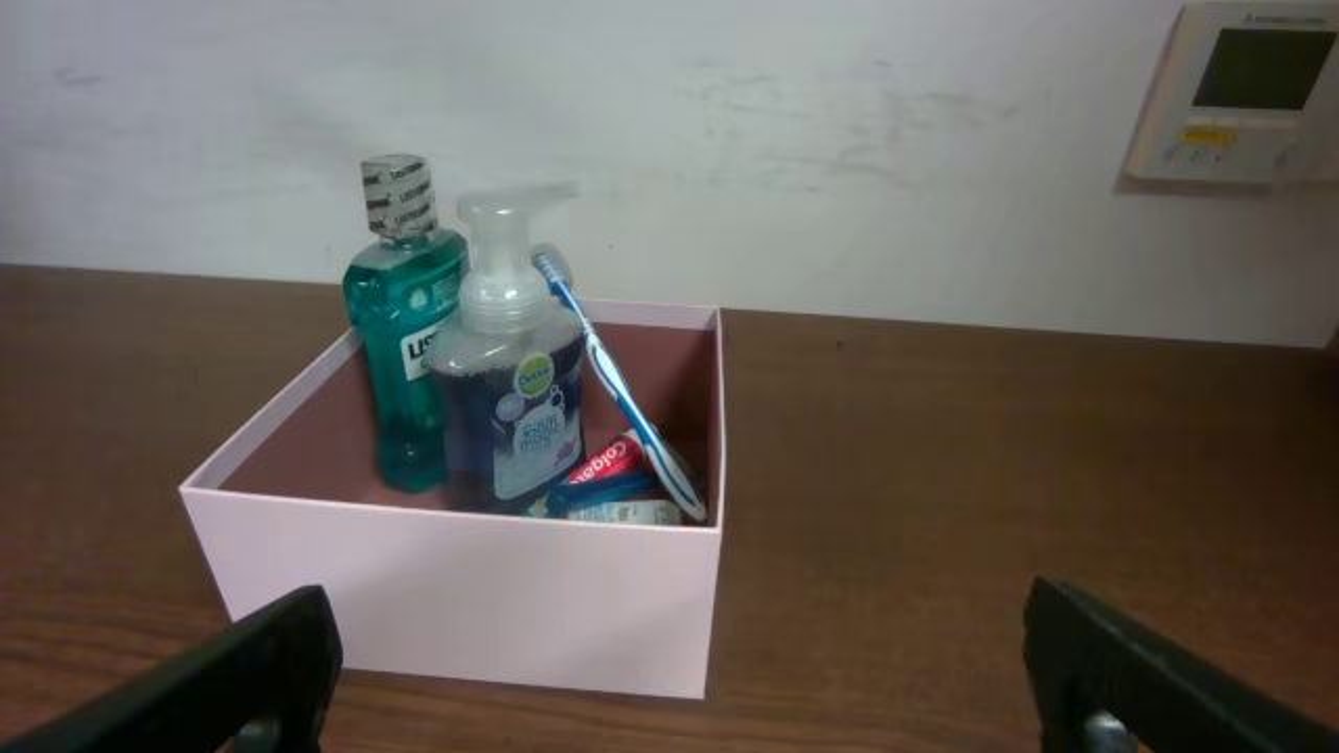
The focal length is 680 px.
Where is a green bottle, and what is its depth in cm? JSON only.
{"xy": [402, 279], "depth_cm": 32.0}
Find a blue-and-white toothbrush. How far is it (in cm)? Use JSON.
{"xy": [666, 457], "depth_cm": 35.2}
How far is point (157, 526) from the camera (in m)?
0.35
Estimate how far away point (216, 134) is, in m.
0.59
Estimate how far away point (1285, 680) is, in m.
0.30
